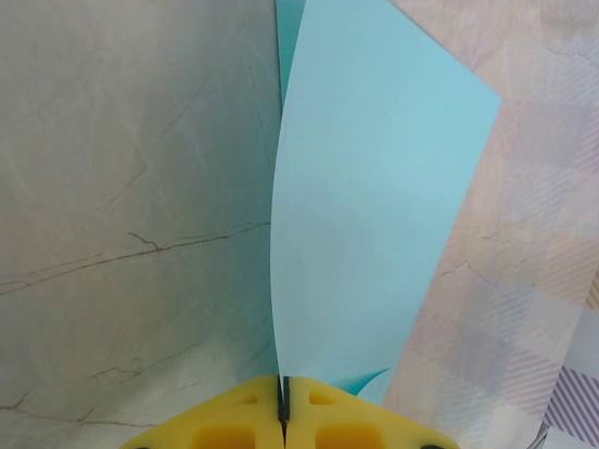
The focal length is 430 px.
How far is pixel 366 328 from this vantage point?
154 mm

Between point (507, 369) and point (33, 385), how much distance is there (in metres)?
0.347

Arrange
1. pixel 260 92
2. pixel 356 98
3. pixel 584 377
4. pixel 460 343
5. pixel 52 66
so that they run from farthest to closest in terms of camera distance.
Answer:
pixel 584 377 → pixel 460 343 → pixel 356 98 → pixel 260 92 → pixel 52 66

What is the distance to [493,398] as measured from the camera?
0.331m

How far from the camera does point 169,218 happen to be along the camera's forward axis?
3.53 inches

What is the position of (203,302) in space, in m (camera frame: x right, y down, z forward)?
(-0.023, 0.019, 0.102)

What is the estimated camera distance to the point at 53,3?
0.066 m

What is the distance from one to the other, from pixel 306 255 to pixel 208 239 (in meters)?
0.034

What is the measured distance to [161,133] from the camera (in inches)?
3.29

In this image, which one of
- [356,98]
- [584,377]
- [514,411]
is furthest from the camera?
[584,377]

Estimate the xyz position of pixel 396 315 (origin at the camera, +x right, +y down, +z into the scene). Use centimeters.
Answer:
(3.8, 3.5, 16.7)

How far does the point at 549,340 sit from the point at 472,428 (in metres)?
0.171

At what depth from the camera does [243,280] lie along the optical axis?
109 millimetres

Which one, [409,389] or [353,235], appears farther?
[409,389]

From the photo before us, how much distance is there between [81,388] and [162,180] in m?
0.046

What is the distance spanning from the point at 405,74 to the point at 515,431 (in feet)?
1.436

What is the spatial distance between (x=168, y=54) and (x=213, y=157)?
23 mm

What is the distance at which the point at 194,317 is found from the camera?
3.98 inches

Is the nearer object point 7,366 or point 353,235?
point 7,366

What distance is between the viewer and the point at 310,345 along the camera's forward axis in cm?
13.5

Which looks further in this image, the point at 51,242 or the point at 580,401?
the point at 580,401

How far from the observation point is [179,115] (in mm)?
85

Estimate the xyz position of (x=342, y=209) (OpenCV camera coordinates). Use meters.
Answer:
(0.013, -0.004, 0.128)
